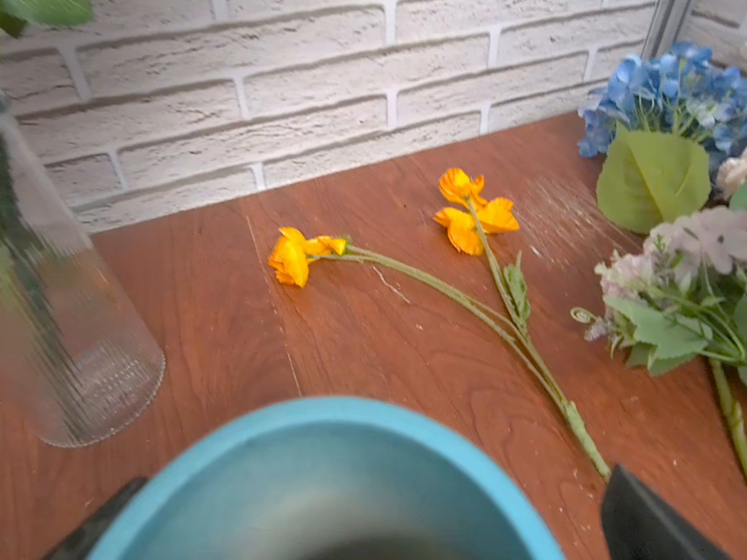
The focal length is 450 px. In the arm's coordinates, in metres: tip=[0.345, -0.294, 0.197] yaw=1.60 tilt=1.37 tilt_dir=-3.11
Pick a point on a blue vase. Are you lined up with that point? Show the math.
Blue vase: pixel (321, 423)
Where the gripper would land if lowered vertically: (383, 489)
Error right in the image: about -0.011 m
Error up in the image: about 0.000 m
Image right, in the arm's axes = (cos(yaw), sin(yaw)) = (cos(1.60), sin(1.60)) = (-0.029, 1.000)
Image up, in the arm's axes = (-sin(yaw), cos(yaw)) = (-1.000, -0.029)
Move = error right * image right + error up * image up = -0.011 * (-0.029, 1.000) + 0.000 * (-1.000, -0.029) = (0.000, -0.011) m
New position = tip + move = (0.345, -0.294) + (0.000, -0.011) = (0.345, -0.305) m
Length of the move = sqrt(0.000^2 + (-0.011)^2) = 0.011 m
Lined up (within 0.02 m)? 0.011 < 0.02, so yes
